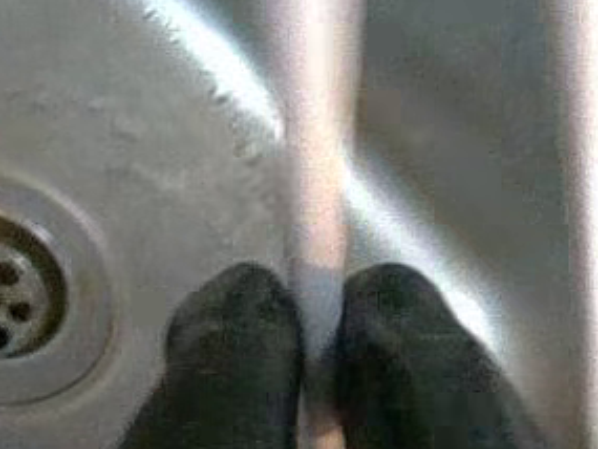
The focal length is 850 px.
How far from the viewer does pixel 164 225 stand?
313 millimetres

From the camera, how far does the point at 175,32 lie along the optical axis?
1.130ft

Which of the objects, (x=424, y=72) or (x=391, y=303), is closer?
(x=391, y=303)

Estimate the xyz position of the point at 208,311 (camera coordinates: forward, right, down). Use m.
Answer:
(0.086, -0.009, 0.009)

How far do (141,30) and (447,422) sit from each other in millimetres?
300

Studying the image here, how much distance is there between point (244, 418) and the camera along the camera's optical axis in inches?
2.65

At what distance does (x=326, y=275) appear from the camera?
3.71 inches

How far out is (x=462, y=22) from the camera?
11.73 inches

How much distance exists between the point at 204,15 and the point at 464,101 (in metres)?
0.110

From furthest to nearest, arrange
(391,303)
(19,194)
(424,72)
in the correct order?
(424,72) → (19,194) → (391,303)

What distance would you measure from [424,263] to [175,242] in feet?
0.346

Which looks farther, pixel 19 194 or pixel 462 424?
pixel 19 194

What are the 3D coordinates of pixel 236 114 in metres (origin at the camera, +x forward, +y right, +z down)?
(0.351, -0.027, -0.046)

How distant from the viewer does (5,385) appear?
0.815 ft

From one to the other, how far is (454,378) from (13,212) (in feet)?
0.771

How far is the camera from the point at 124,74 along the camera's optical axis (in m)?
0.331

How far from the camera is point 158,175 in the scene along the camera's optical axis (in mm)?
321

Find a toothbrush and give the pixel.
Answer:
[301,70]
